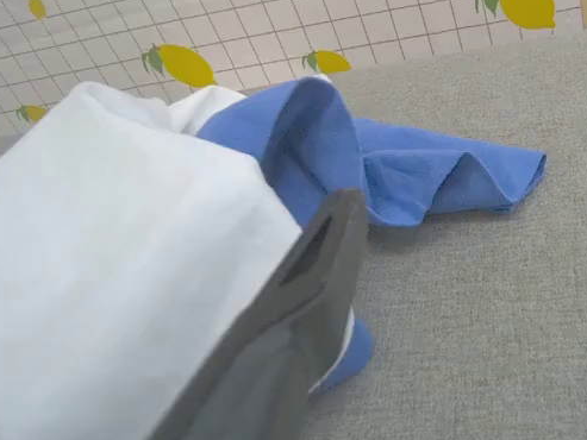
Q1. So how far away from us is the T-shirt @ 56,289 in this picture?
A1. It's 188 mm away.

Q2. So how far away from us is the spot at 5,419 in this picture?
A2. It's 173 mm away.

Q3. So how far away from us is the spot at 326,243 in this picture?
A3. It's 94 mm away.

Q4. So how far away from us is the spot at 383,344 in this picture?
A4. It's 210 mm away.

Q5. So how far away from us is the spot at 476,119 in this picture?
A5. It's 300 mm away.

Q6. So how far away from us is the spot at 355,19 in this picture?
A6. It's 931 mm away.

